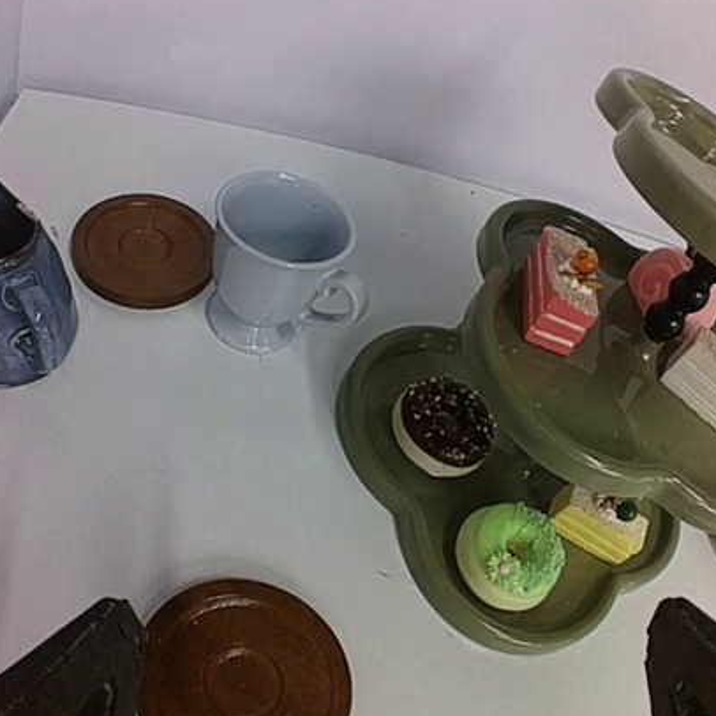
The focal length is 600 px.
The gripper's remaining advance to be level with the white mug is 31.3 centimetres.
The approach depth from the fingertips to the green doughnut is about 17.9 centimetres.
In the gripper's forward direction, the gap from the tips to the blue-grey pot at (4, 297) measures 18.6 centimetres.
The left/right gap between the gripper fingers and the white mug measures 7.4 centimetres to the left.
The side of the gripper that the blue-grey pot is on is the left.
